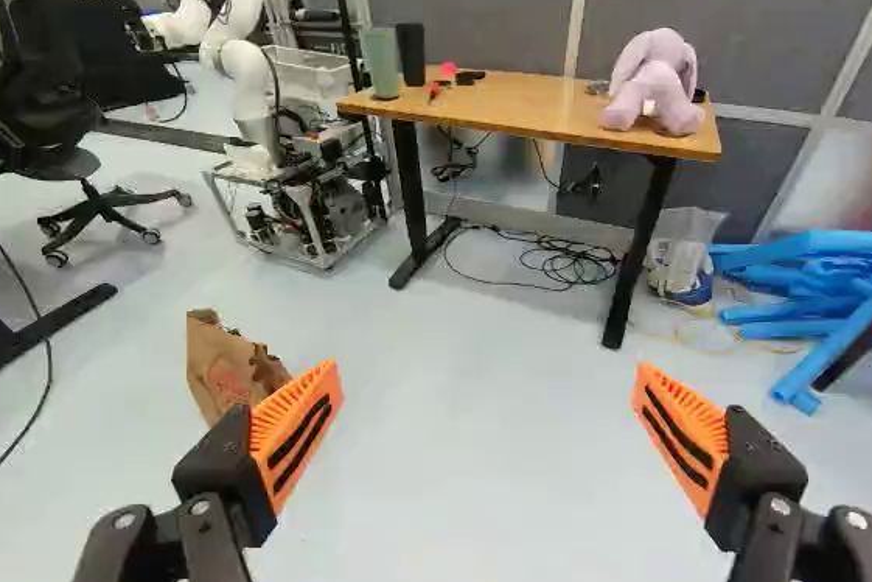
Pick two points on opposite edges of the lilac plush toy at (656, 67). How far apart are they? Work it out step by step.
Actual size ≈ 21.9 cm
Endpoints: (652, 116), (660, 28)
Apparent size = √((660 − 652)² + (116 − 28)²) = 88 px
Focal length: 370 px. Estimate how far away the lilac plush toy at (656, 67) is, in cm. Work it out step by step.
Depth = focal length × actual size ÷ apparent size = 370 × 21.9 ÷ 88 = 92.1 cm
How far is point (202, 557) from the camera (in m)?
0.09
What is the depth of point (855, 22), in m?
1.00
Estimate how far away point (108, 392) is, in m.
1.15
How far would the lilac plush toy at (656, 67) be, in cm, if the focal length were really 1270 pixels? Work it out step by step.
Depth = focal length × actual size ÷ apparent size = 1270 × 21.9 ÷ 88 = 316.1 cm
